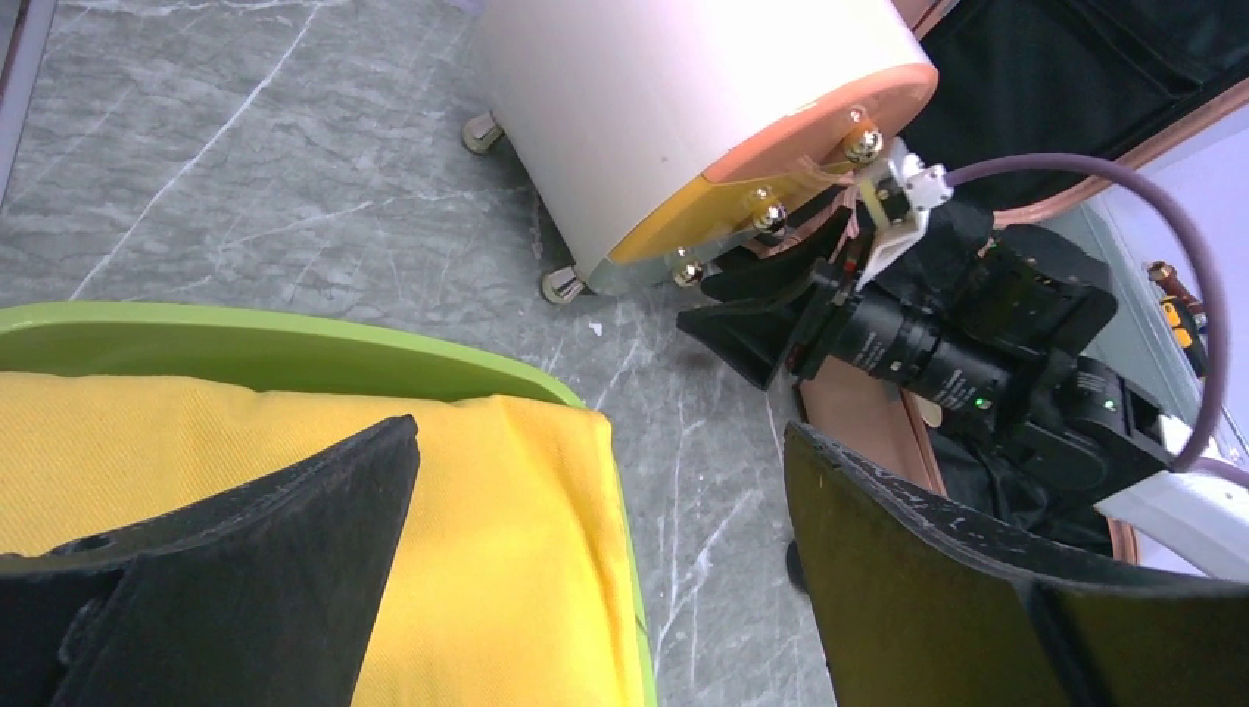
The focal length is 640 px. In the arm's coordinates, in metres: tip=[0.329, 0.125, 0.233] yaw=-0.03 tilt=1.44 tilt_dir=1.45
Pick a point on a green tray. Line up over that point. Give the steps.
Green tray: pixel (258, 349)
Spot straight below the gripper: (346, 577)
Offset right in the image ≈ -0.069 m
Offset up in the image ≈ 0.067 m
Image right, in the arm's axes = (cos(yaw), sin(yaw)) = (cos(-0.03), sin(-0.03)) = (1.000, -0.030)
Image up, in the arm's axes = (-sin(yaw), cos(yaw)) = (0.030, 1.000)
Move = offset right × image right + offset up × image up = -0.069 × (1.000, -0.030) + 0.067 × (0.030, 1.000) = (-0.067, 0.069) m
Goal = tip + move = (0.329, 0.125) + (-0.067, 0.069) = (0.262, 0.194) m
Length of the move = √((-0.067)² + 0.069²) = 0.096 m
Lined up before the move (within 0.02 m)? 0.096 ≥ 0.02, so no
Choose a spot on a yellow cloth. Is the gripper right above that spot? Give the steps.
Yellow cloth: pixel (505, 629)
Spot straight below the gripper: (346, 577)
Offset right in the image ≈ 0.049 m
Offset up in the image ≈ -0.027 m
Image right, in the arm's axes = (cos(yaw), sin(yaw)) = (cos(-0.03), sin(-0.03)) = (1.000, -0.030)
Image up, in the arm's axes = (-sin(yaw), cos(yaw)) = (0.030, 1.000)
Move = offset right × image right + offset up × image up = 0.049 × (1.000, -0.030) + (-0.027) × (0.030, 1.000) = (0.048, -0.028) m
Goal = tip + move = (0.329, 0.125) + (0.048, -0.028) = (0.377, 0.097) m
Length of the move = √(0.048² + (-0.028)²) = 0.056 m
Lined up (within 0.02 m)? 0.056 ≥ 0.02, so no
